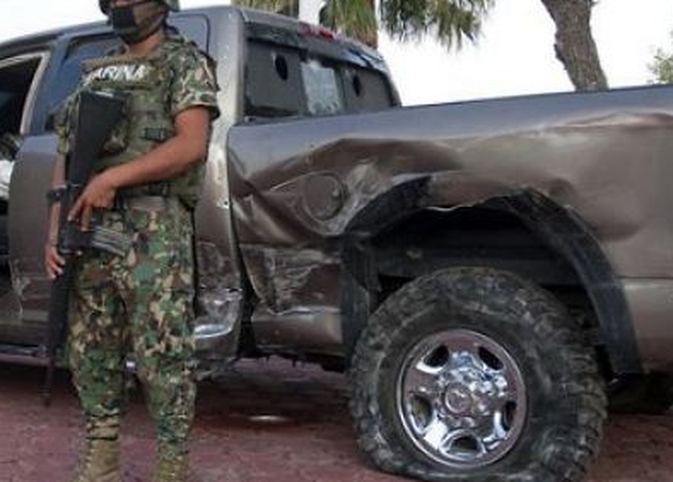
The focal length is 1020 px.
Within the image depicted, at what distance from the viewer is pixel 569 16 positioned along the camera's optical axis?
801cm

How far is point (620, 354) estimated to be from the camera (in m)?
3.47

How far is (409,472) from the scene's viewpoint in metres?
3.76

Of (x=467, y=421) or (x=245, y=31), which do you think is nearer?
(x=467, y=421)

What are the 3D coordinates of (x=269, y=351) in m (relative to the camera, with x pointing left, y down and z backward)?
(0.28, 0.45, -4.20)

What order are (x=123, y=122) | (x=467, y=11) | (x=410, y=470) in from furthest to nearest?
(x=467, y=11)
(x=410, y=470)
(x=123, y=122)

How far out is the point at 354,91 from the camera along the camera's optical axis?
17.3 feet

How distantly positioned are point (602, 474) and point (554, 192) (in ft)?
4.04

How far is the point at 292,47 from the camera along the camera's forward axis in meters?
4.76

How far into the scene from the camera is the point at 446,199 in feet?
12.0

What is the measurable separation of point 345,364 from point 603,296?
4.01 feet

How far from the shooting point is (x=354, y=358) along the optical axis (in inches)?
152

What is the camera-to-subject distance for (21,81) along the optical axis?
552cm

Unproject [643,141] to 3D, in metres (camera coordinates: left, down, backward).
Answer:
(-1.00, -0.33, -3.34)

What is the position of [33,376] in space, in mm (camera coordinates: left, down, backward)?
(1761, 788, -5877)

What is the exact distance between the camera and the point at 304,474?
3.94m

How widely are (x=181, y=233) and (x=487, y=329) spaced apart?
113 centimetres

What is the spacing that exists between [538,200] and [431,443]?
98 cm

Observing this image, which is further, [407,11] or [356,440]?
[407,11]

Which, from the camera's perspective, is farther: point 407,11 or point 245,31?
point 407,11

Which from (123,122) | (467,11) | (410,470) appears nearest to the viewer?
(123,122)

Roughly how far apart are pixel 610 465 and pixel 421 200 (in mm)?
1392

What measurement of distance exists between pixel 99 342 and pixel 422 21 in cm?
1208
